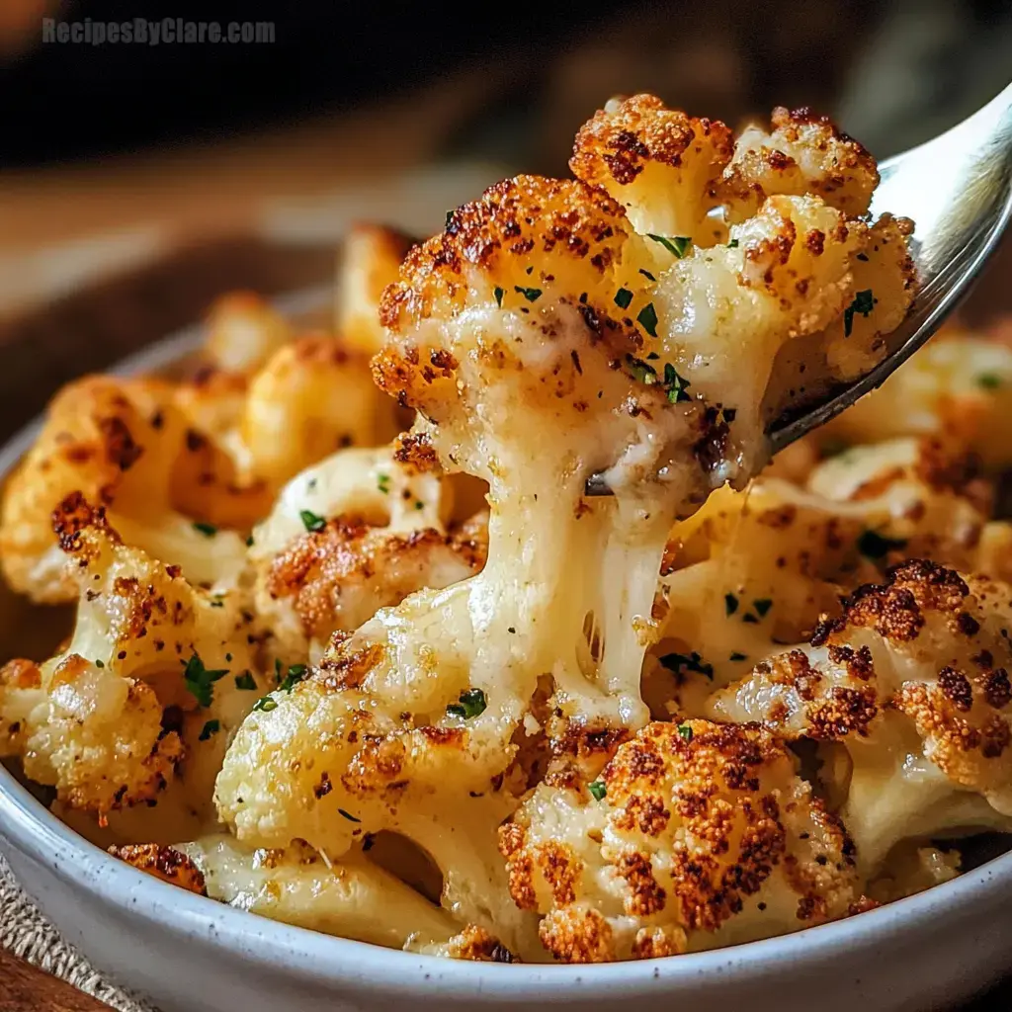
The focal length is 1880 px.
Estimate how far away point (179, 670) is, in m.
0.300
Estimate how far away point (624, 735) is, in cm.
27.1
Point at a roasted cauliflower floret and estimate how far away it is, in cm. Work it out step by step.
Pixel: (679, 848)
Opposite edges: (509, 867), (843, 830)
Apparent span = sqrt((843 - 509)**2 + (867 - 830)**2) = 336 px
Actual span ~ 4.6 cm
Distance = focal length * actual span / apparent span = 1880 * 4.6 / 336 = 25.7 cm
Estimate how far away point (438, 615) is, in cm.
27.9
